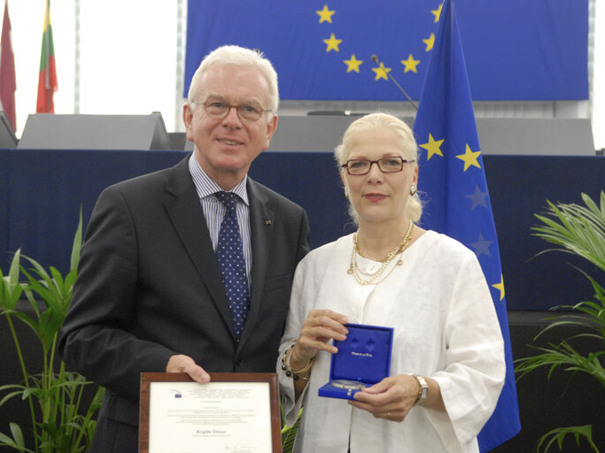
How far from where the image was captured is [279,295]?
1850 millimetres

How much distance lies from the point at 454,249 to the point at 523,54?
6457 mm

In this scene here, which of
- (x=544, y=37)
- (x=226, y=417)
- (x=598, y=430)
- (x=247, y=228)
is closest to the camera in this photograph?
(x=226, y=417)

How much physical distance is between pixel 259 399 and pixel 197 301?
289 mm

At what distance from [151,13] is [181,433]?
822cm

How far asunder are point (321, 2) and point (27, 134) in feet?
13.2

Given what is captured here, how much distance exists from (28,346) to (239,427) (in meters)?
2.43

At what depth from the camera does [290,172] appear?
12.0 ft

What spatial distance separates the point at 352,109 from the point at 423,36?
122 cm

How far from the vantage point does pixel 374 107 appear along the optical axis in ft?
26.9

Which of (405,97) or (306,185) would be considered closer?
(306,185)

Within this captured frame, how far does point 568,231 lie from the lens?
9.24ft

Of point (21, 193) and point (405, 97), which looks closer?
point (21, 193)

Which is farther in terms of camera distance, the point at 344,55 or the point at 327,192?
the point at 344,55

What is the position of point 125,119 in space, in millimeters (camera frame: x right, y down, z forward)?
(-1199, -723, 4949)

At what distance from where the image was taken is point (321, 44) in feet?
25.6

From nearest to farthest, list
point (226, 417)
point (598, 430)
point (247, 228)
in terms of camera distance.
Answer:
point (226, 417) < point (247, 228) < point (598, 430)

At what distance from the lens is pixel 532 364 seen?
310 centimetres

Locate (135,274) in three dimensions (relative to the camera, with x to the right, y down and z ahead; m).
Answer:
(-0.39, 0.11, 1.69)

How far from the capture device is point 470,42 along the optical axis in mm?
7679

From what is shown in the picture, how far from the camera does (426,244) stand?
72.1 inches

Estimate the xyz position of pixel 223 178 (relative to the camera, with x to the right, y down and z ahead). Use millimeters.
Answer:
(-200, -122, 1852)

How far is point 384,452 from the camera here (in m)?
1.72
